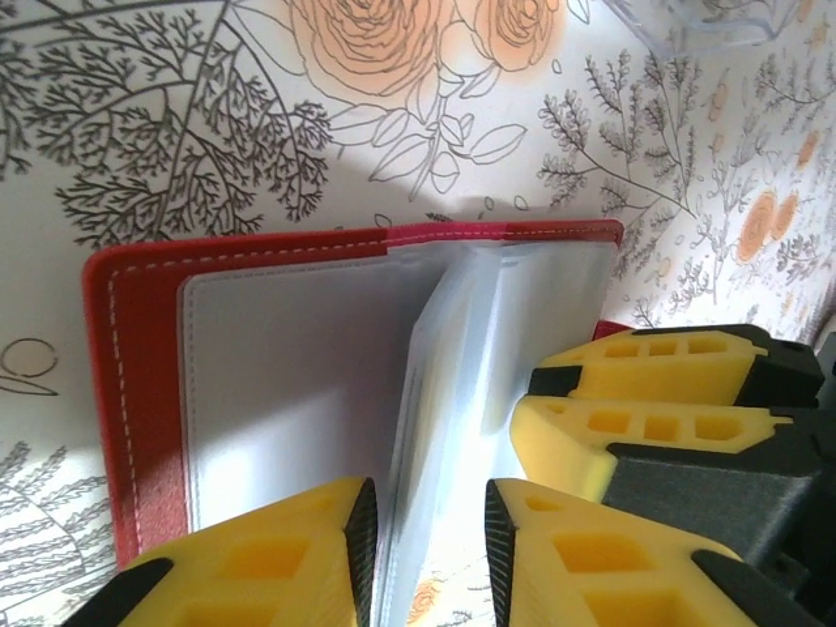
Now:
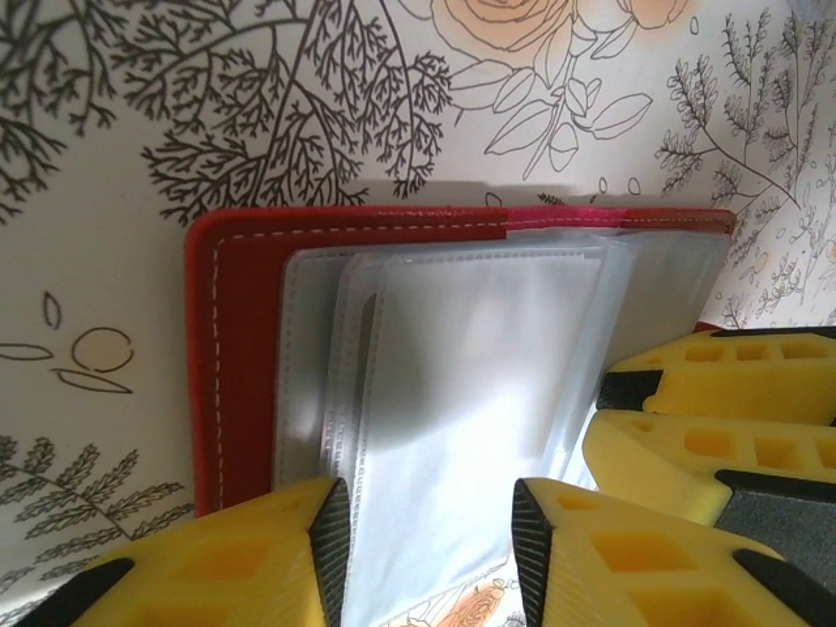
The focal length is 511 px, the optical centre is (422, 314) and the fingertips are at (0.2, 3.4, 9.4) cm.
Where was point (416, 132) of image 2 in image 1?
[302, 166]
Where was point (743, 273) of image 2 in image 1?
[648, 277]
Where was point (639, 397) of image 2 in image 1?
[563, 388]
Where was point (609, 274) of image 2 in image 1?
[501, 281]
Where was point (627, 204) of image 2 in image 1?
[515, 219]
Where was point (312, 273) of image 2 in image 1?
[209, 294]
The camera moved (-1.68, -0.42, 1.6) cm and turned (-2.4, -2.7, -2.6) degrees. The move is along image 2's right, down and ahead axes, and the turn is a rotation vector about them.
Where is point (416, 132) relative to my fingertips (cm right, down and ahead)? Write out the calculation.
Match in image 1: (302, 166)
Lens distortion: small
Corrected for the turn = (302, 166) rotated by (2.4, 2.7, 2.6) degrees = (333, 139)
Disparity in x = 333 - 416 = -83 px
Pixels from centre = 333 - 422 = -89 px
Depth = (focal length * move right - pixels from centre * move ahead) / disparity = (511 * (-1.68) - (-89) * 1.6) / (-83) = (-858.48 - (-142.4)) / (-83) = -716.08 / (-83) = 8.6 cm
Right of the camera = (x - centre x) * depth / focal length = (416 - 422) * 8.6 / 511 = -0.1 cm
Down from the camera = (y - centre y) * depth / focal length = (132 - 314) * 8.6 / 511 = -3.1 cm
From the fingertips = (right, down, depth) - fingertips = (-0.1, -3.1, 8.6) - (0.2, 3.4, 9.4) = (-0.3, -6.5, -0.8) cm
Between the fingers? no
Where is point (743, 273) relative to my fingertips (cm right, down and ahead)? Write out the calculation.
Match in image 1: (648, 277)
Lens distortion: small
Corrected for the turn = (648, 277) rotated by (2.4, 2.7, 2.6) degrees = (680, 265)
Disparity in x = 680 - 743 = -63 px
Pixels from centre = 680 - 422 = 258 px
Depth = (focal length * move right - pixels from centre * move ahead) / disparity = (511 * (-1.68) - 258 * 1.6) / (-63) = (-858.48 - 412.8) / (-63) = -1271.28 / (-63) = 20.2 cm
Right of the camera ≈ 12.9 cm
Down from the camera ≈ -1.6 cm
From the fingertips = (right, down, depth) - fingertips = (12.9, -1.6, 20.2) - (0.2, 3.4, 9.4) = (12.7, -5.0, 10.8) cm
Between the fingers? no
